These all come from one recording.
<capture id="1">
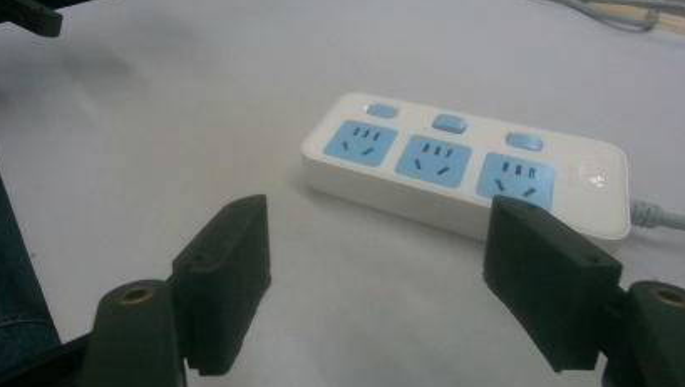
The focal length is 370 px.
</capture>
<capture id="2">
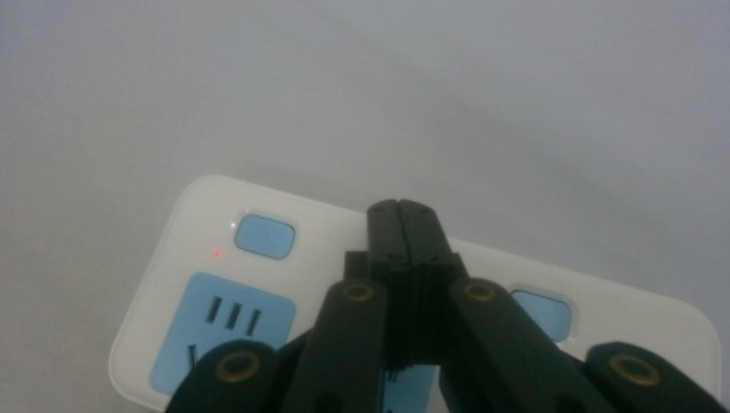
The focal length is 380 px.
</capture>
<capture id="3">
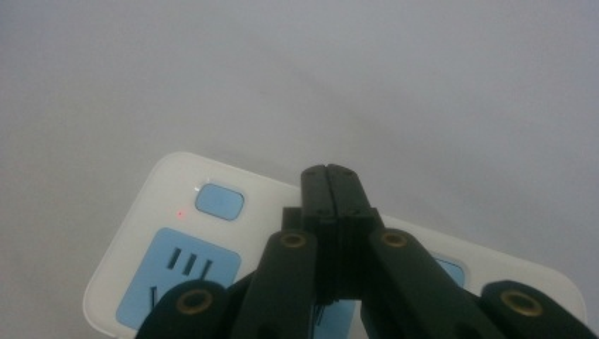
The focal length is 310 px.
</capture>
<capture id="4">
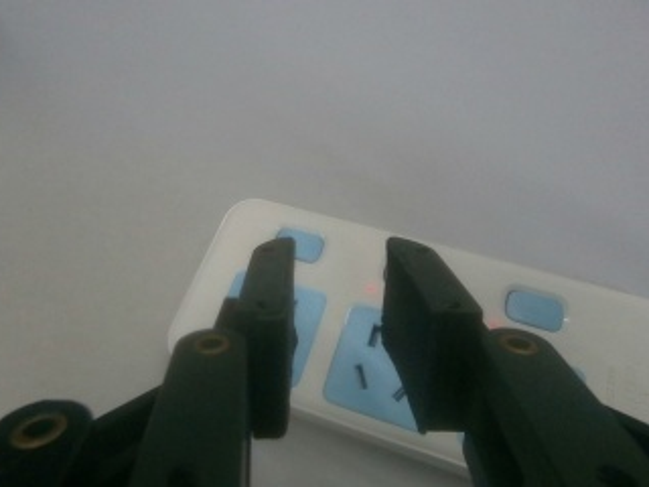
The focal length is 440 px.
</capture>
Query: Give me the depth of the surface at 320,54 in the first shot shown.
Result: 34.1 cm
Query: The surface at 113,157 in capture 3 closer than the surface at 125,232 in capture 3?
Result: no
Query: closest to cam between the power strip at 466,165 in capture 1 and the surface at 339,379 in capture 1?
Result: the surface at 339,379 in capture 1
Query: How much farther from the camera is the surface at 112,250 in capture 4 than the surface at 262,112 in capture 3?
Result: 2.9 cm
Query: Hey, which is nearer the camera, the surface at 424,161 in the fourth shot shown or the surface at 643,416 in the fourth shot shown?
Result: the surface at 643,416 in the fourth shot shown
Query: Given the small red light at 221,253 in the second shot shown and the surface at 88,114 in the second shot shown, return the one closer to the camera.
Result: the small red light at 221,253 in the second shot shown
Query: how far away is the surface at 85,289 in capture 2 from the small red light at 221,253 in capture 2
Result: 7.1 cm
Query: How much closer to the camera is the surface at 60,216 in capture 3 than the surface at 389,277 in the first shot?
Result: 3.6 cm
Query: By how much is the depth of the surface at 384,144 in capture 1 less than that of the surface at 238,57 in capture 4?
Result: 5.1 cm
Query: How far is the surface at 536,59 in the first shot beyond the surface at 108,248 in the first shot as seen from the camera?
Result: 10.9 cm
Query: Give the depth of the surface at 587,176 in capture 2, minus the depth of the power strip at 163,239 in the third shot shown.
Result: 3.9 cm
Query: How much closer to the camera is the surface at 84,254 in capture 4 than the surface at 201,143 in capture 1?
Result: 6.7 cm
